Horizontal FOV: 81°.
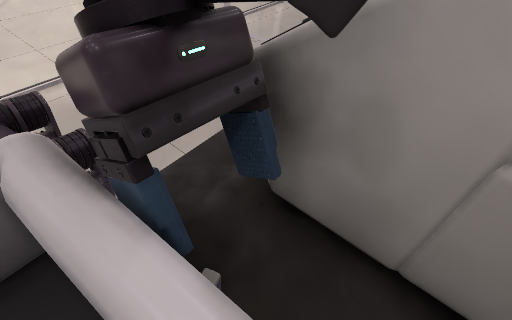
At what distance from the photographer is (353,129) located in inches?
8.01

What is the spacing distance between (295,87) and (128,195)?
131 millimetres

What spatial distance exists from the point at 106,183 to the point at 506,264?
0.77 meters

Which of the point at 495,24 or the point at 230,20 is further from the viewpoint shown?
the point at 230,20

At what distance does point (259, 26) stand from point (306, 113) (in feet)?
8.79

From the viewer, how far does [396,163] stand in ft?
0.65

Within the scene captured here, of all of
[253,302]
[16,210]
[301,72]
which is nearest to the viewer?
[16,210]

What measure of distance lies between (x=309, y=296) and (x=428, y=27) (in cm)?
20.5

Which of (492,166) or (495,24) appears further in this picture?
(492,166)

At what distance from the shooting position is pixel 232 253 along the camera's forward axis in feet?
0.87

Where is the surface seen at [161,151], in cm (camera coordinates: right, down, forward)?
(-45.7, -4.1, 146.0)

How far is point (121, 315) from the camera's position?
0.11m

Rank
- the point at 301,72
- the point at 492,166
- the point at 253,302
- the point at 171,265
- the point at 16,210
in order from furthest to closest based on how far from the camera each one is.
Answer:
the point at 253,302, the point at 301,72, the point at 492,166, the point at 16,210, the point at 171,265

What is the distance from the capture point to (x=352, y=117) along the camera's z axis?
0.20 meters

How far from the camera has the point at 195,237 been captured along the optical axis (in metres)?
0.27

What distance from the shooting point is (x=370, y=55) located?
6.73 inches

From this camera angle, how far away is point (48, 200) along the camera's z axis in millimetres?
130

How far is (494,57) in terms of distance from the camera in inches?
5.39

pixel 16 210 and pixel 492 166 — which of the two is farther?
pixel 492 166

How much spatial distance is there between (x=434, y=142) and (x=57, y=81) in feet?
6.77

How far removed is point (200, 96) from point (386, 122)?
11.4cm

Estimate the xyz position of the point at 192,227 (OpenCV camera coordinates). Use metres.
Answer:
(-0.059, 0.062, 0.279)

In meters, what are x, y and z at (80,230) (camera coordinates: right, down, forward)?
(-0.071, 0.028, 0.122)
